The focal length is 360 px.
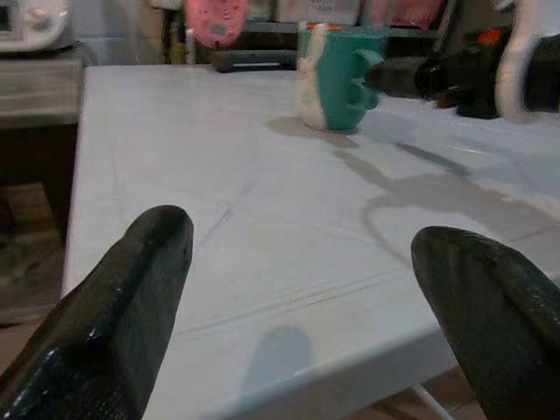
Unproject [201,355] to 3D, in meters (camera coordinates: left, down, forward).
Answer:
(0.031, 0.056, 0.134)

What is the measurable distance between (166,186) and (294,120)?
20.8 centimetres

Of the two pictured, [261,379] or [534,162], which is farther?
[534,162]

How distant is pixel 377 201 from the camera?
0.251m

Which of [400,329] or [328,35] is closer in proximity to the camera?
[400,329]

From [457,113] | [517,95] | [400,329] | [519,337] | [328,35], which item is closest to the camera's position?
[519,337]

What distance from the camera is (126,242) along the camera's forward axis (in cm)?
7.7

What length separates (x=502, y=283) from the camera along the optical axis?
6.8cm

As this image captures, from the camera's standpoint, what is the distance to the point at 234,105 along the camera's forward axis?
1.528ft

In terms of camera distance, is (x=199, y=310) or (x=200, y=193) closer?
(x=199, y=310)

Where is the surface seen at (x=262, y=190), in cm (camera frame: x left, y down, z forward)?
(1.5, -1.3, 25.6)

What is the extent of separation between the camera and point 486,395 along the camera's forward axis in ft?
0.236

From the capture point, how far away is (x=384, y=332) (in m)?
0.150

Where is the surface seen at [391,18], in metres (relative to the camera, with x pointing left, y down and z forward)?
(-0.255, -0.445, 0.834)

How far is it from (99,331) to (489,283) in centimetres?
7.2

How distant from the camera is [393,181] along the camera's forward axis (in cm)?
28.2

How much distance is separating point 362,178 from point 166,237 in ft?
0.733

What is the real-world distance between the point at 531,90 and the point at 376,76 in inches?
4.37

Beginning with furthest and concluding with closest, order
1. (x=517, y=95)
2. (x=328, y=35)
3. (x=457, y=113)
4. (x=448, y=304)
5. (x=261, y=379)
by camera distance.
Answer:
(x=328, y=35)
(x=457, y=113)
(x=517, y=95)
(x=261, y=379)
(x=448, y=304)

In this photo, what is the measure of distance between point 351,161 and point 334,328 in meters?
0.191

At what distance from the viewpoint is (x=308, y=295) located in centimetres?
16.6

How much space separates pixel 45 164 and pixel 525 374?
516 millimetres

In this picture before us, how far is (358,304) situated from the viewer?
0.163 meters
